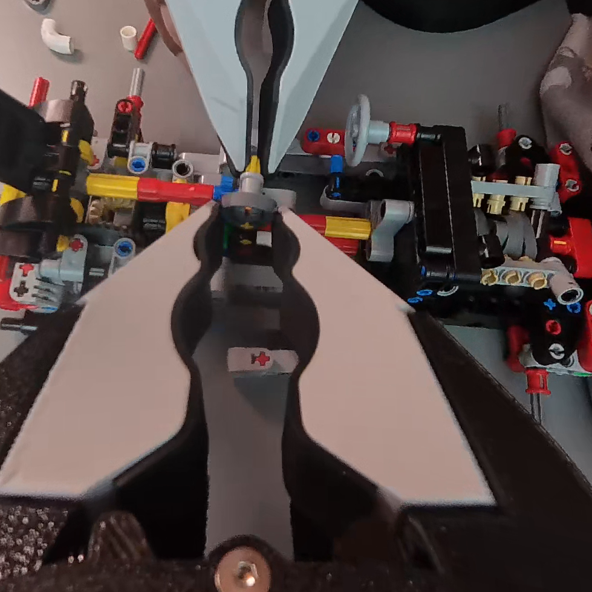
What's the distance between the point at (513, 422) and the point at (586, 110)?
(a) 17 cm (b) 29 cm
a

I want to know how far the point at (311, 316) is from the camera.
(a) 5 cm (b) 10 cm (c) 18 cm
b

Along the viewing direction, how far away is the point at (469, 282)?
(a) 15 cm (b) 22 cm
a

How far from the camera would you say the point at (215, 351) is?
(a) 18 cm (b) 26 cm
a

Give the depth of the point at (166, 367) relative to the camera.
(a) 16 cm (b) 8 cm
b

